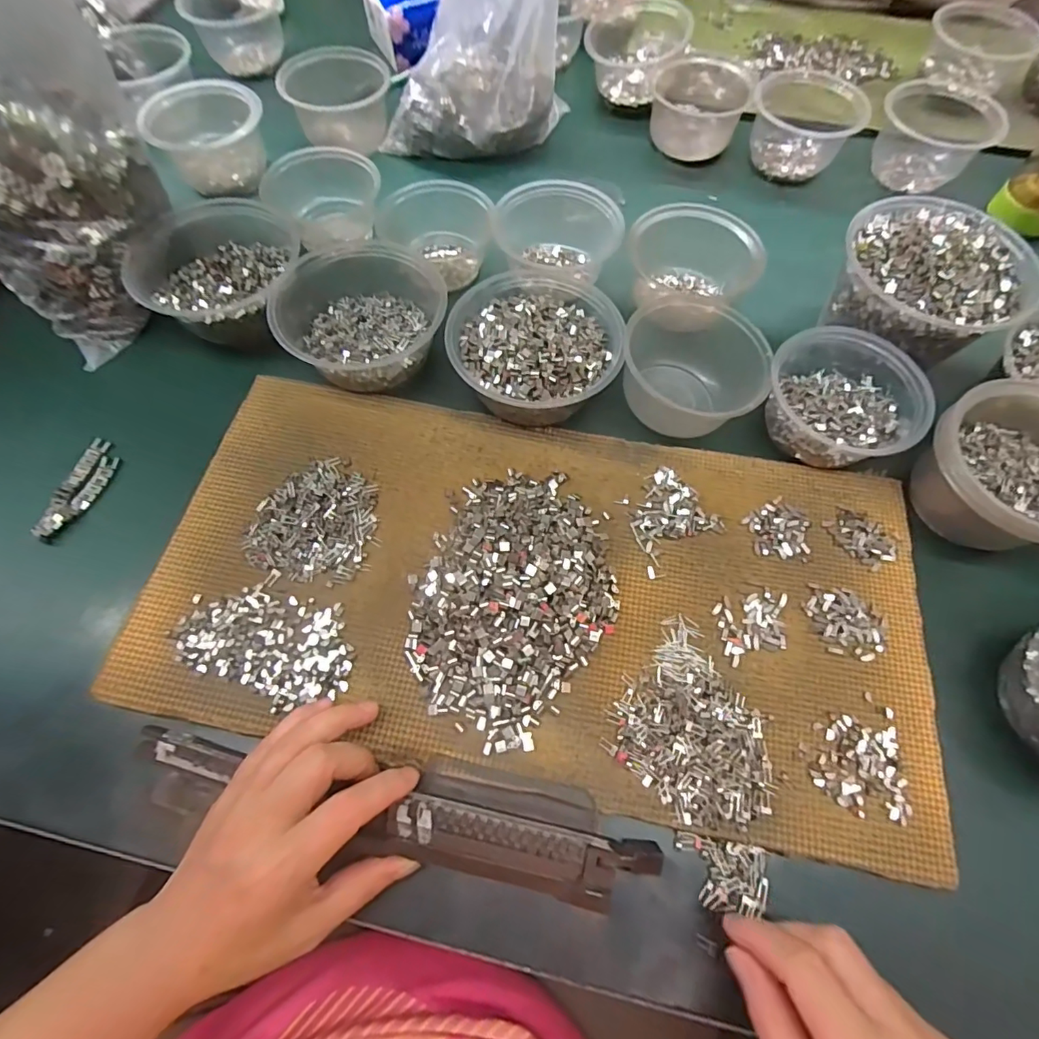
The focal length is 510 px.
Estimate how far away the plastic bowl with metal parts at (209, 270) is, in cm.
44.2
